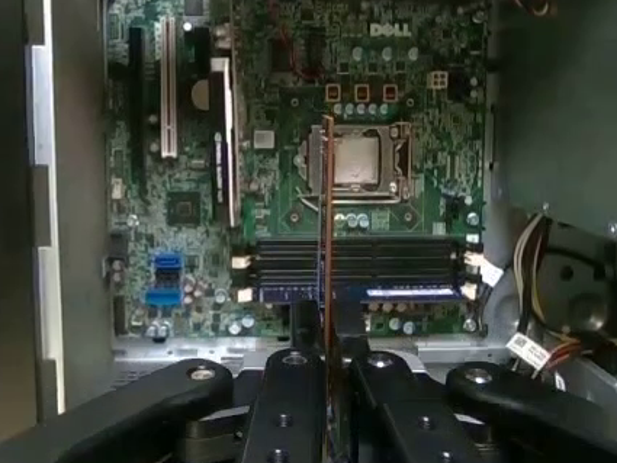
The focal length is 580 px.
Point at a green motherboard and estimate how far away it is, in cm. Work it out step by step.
Location: (392, 68)
Edge pixels: (109, 151), (482, 147)
Size in pixels = sqrt((482 - 109)^2 + (151 - 147)^2) = 373 px
Real size: about 24.4 cm
Distance from the camera = focal length * real size / size in pixels = 580 * 24.4 / 373 = 37.9 cm
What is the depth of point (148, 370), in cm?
37.8
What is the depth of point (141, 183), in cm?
37.0
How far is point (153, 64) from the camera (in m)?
0.363
